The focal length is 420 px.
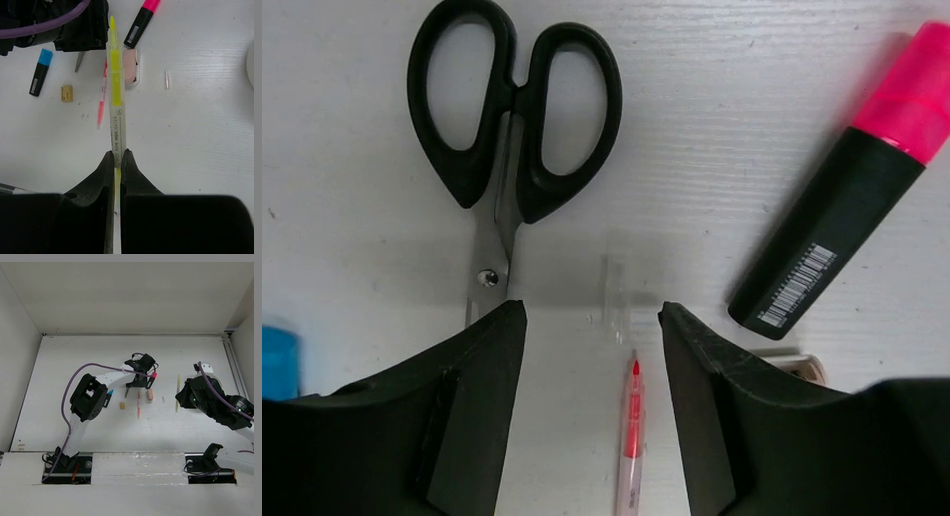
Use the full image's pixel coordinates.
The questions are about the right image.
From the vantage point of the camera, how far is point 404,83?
13.1cm

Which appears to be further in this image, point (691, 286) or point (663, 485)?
point (663, 485)

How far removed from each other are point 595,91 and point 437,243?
0.08 m

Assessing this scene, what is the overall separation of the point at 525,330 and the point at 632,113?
84 millimetres

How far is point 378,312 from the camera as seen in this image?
0.16 meters

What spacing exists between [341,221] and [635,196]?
10.5 cm

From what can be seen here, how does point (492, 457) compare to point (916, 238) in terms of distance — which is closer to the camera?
point (492, 457)

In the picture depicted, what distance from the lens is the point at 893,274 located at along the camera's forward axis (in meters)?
0.15

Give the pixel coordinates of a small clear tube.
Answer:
(615,292)

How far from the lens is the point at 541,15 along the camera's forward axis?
0.404 feet

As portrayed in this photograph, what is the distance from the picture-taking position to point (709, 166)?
0.14 metres

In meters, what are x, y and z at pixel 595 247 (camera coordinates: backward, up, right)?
(-0.151, 0.006, -0.005)

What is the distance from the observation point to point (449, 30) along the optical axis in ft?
0.41

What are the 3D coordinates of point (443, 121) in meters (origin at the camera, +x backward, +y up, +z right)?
(-0.133, 0.045, -0.053)

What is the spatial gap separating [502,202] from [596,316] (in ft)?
0.18

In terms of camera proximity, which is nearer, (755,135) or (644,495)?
(755,135)

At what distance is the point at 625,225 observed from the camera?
14.8cm

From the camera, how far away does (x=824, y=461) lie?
4.5 centimetres
